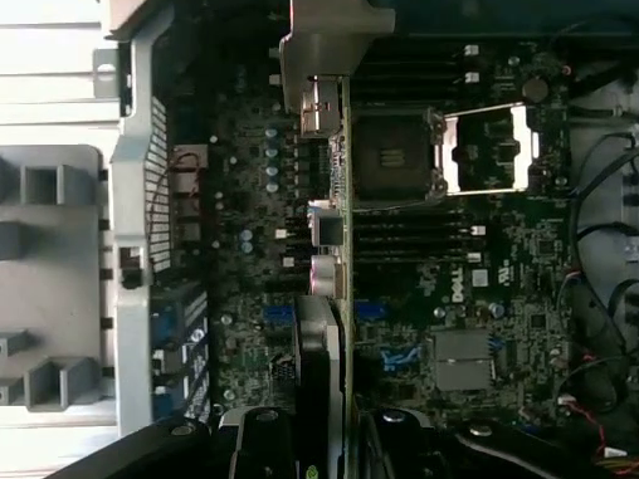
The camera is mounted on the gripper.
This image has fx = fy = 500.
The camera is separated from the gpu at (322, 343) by 133 mm.
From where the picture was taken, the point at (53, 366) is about 379 mm away.
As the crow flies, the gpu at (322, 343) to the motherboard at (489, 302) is 293 mm.
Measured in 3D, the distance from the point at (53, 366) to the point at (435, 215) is 321 mm.
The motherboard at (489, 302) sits 394 mm from the camera.
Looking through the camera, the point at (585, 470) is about 88 mm away.
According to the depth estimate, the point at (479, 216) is 391 mm from the camera.
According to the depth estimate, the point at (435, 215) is 387 mm from the camera.
